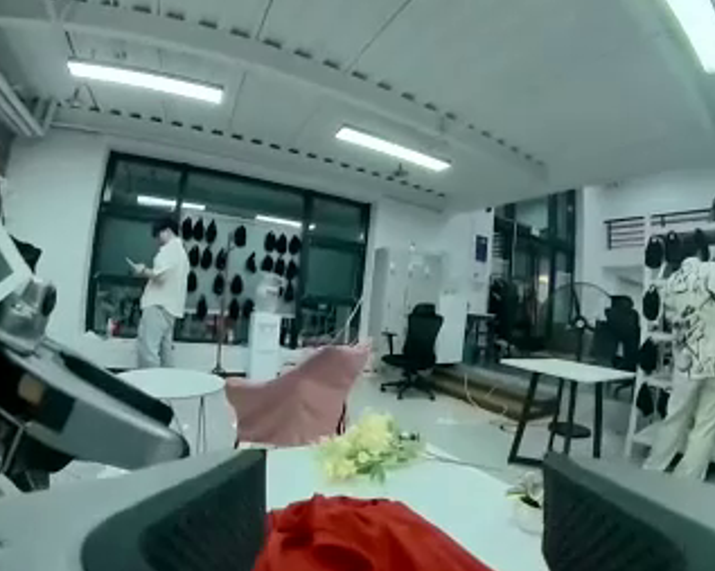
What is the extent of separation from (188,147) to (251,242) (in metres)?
1.385

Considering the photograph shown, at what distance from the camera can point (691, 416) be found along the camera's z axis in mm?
1500

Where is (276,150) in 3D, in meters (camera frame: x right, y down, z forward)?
(-1.024, -1.674, 4.061)

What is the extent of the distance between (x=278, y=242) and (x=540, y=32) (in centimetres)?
368.9

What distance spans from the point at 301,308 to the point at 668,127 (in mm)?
4528

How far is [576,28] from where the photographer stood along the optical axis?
5.040 ft

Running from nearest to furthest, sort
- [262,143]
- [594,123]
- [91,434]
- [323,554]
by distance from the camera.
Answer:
[91,434], [323,554], [594,123], [262,143]

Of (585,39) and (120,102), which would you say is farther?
(120,102)

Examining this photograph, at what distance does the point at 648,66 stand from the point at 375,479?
9.364 ft

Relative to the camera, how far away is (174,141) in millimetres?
3584

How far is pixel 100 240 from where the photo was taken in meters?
3.567

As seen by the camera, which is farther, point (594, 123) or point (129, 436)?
point (594, 123)

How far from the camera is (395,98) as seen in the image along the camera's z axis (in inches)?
105.76

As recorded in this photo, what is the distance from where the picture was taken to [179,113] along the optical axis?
325.9 cm

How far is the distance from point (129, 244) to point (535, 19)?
14.709 ft

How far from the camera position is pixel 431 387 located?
13.563 feet

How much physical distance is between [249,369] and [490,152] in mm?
3519

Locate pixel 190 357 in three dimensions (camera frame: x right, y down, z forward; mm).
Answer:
(-1891, 804, 3657)

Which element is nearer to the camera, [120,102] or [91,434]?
[91,434]

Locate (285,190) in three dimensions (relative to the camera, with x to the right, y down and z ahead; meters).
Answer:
(-0.992, -1.286, 4.545)

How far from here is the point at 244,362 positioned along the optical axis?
386.1 centimetres

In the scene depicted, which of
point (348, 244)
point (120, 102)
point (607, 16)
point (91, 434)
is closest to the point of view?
point (91, 434)

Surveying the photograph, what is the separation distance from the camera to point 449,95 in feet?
8.486
